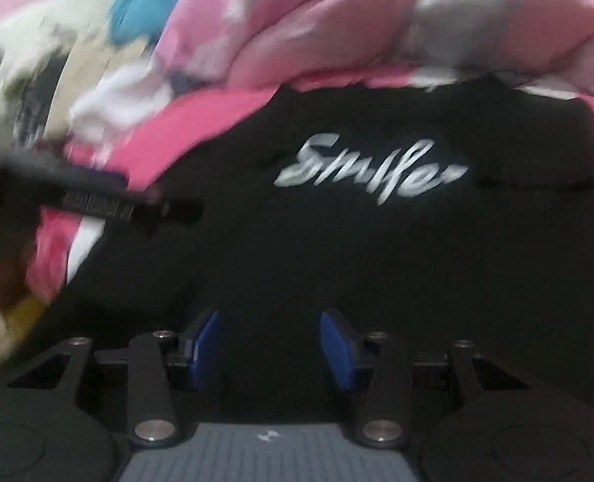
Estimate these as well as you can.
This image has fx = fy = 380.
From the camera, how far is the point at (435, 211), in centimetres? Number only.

26.1

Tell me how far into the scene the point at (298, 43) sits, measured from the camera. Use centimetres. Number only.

53.4

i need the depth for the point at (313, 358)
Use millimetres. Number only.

192

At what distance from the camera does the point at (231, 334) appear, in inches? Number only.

8.7

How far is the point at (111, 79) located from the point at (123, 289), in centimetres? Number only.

54.7

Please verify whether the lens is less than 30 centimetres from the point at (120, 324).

yep

